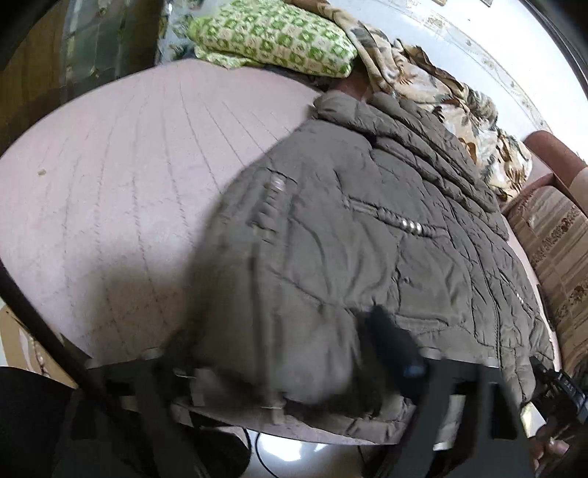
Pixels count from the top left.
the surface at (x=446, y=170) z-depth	0.31 m
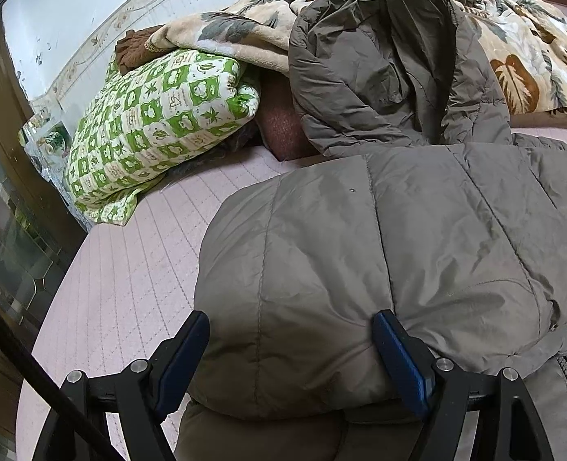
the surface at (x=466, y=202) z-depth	0.12 m
